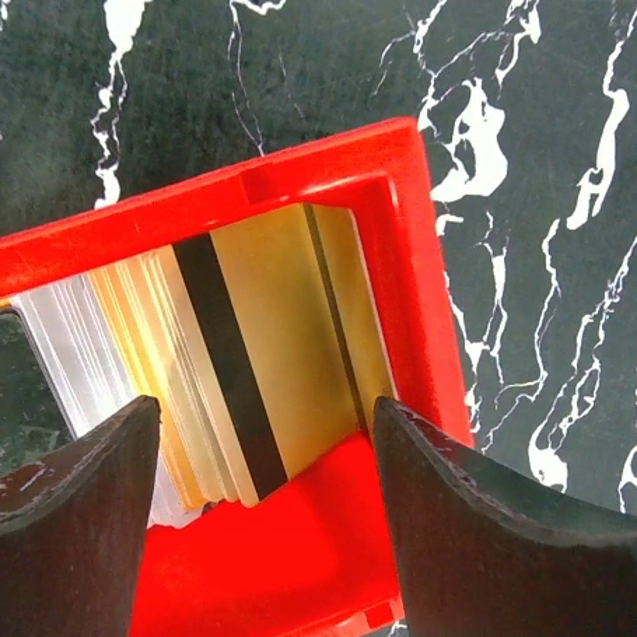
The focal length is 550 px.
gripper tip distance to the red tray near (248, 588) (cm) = 4.9
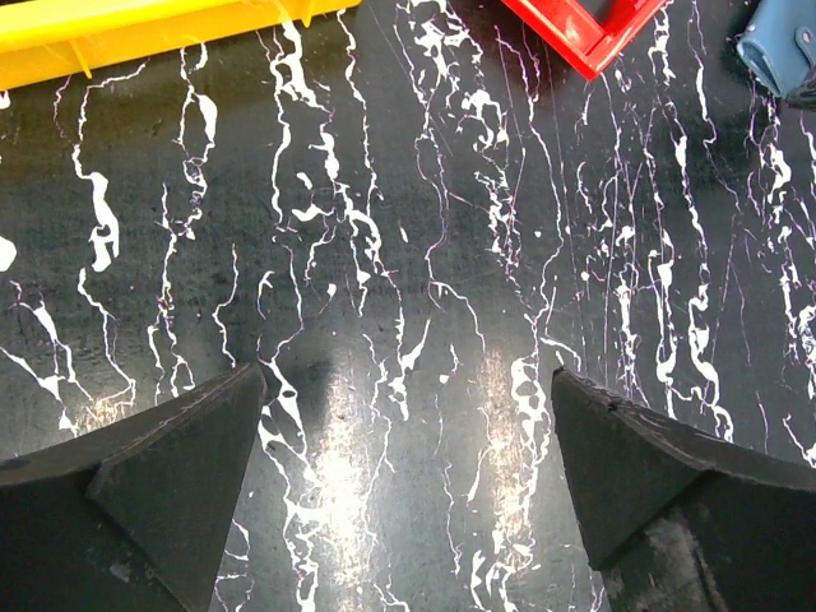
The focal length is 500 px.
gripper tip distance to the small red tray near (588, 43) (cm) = 30.7
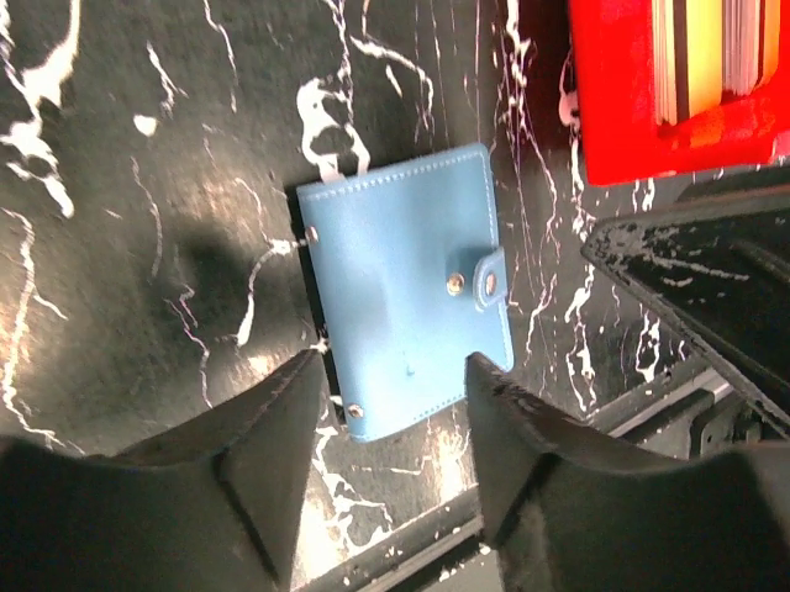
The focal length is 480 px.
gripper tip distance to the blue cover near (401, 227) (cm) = 5.6
